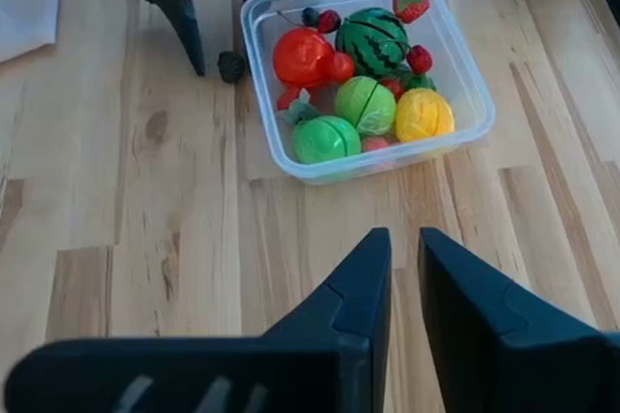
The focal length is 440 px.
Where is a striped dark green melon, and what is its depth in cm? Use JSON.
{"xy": [370, 38], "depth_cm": 37.7}
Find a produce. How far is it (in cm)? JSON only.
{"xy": [364, 103], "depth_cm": 36.8}
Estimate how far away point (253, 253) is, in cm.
35.3
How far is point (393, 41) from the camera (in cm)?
38.2
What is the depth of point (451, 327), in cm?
7.7
